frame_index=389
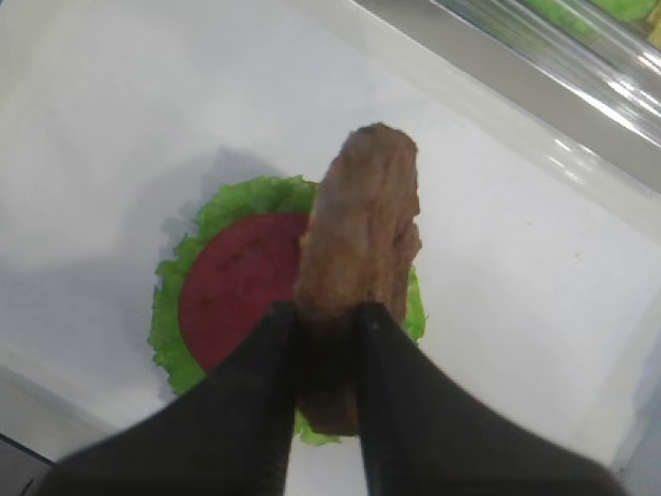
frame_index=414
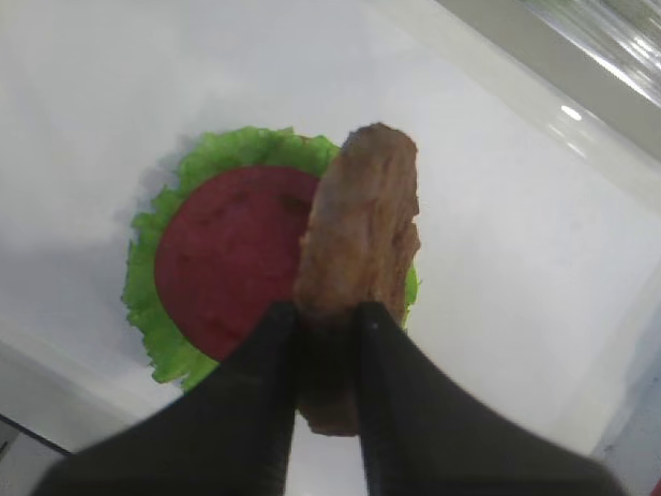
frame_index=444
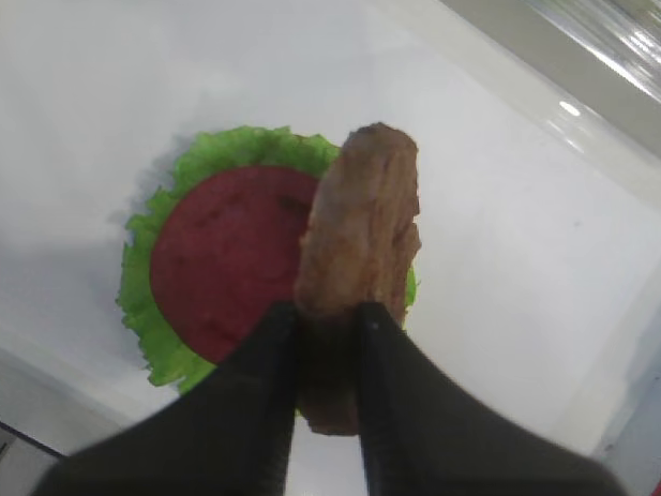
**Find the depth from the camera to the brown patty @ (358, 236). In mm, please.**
114

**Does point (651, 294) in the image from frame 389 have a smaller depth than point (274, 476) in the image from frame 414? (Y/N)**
N

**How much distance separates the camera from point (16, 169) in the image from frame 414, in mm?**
221

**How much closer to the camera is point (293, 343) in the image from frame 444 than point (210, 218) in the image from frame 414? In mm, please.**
105

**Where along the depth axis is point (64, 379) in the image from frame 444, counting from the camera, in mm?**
228

